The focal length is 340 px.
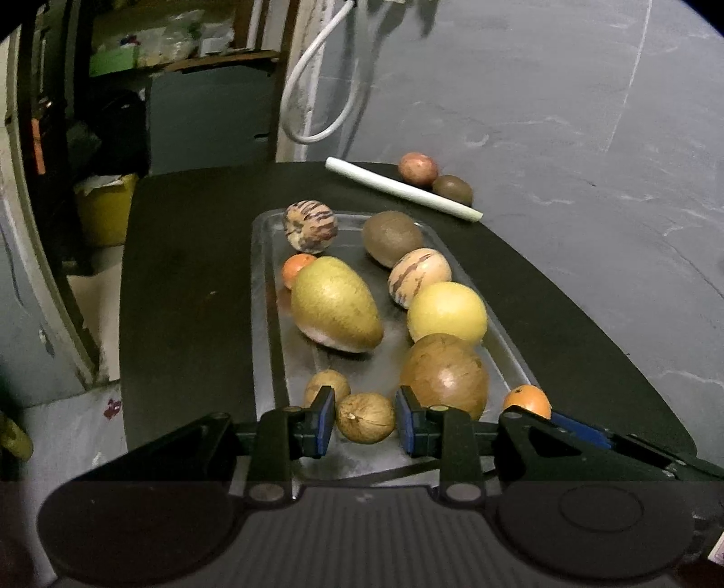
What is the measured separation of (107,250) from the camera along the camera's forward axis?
4.246 ft

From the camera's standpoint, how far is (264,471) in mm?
70

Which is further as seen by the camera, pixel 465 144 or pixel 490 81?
pixel 465 144

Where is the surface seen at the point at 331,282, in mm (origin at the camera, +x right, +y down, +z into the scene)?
(-22, -19, 201)

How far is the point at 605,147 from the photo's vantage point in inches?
10.92

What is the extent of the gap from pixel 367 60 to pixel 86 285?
143.5 cm

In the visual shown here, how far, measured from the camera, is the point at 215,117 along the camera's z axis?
0.854 meters

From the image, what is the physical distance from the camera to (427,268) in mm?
246

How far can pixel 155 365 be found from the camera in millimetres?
192

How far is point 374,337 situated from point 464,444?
13.3cm

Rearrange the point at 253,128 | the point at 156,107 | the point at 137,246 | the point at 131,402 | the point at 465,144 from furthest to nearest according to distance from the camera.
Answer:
1. the point at 253,128
2. the point at 156,107
3. the point at 465,144
4. the point at 137,246
5. the point at 131,402

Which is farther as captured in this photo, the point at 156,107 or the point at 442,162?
the point at 156,107

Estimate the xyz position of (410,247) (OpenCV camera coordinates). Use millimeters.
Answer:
(39, -59, 295)

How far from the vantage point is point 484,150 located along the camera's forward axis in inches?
17.01

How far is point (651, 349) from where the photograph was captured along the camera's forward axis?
0.282m

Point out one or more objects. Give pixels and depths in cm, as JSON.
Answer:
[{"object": "green pear", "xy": [333, 310], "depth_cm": 19.6}, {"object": "yellow lemon", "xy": [446, 312], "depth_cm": 21.0}, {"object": "white leek stalk", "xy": [403, 188], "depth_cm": 44.5}, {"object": "red apple", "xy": [417, 169], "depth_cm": 48.7}, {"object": "metal tray", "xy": [265, 290], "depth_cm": 25.0}, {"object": "brown round fruit", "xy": [446, 378], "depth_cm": 17.0}]

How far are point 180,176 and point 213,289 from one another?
10.71 inches
